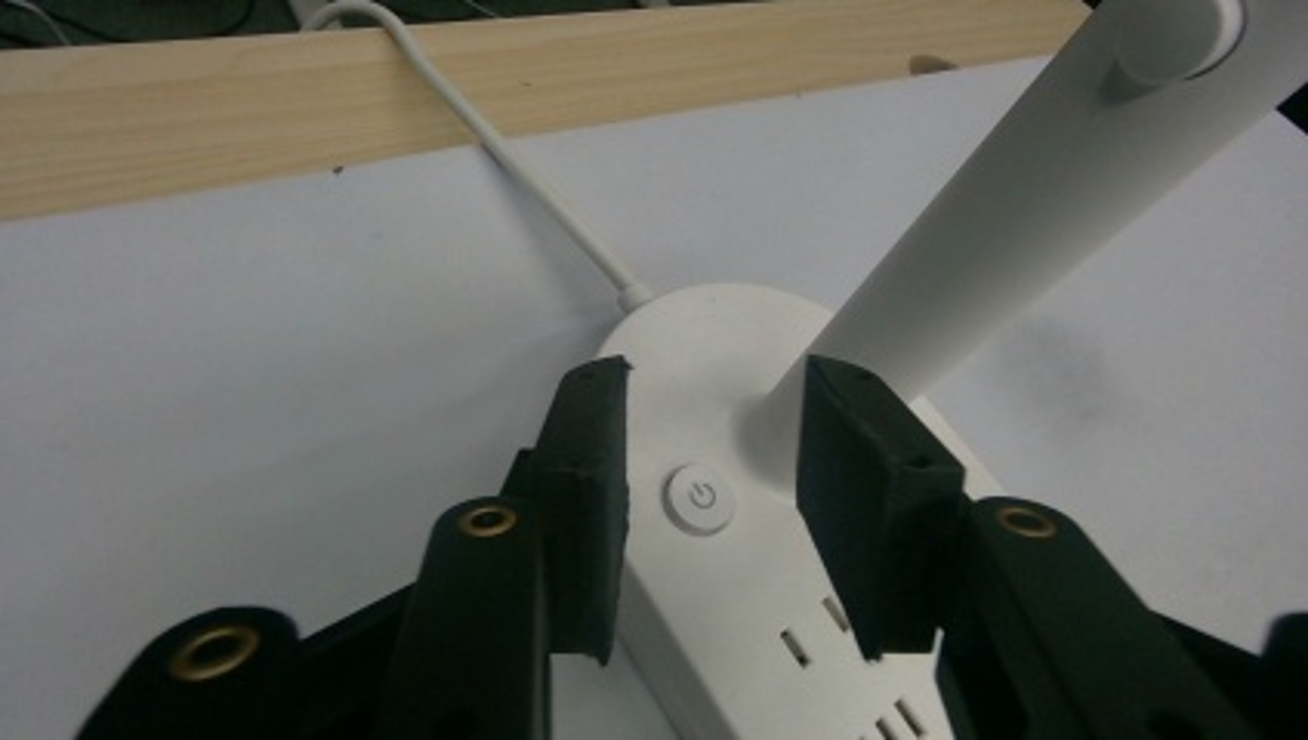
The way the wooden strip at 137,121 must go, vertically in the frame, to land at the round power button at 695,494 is down.
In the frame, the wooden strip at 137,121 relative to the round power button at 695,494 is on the left.
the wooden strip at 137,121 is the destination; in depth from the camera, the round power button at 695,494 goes farther
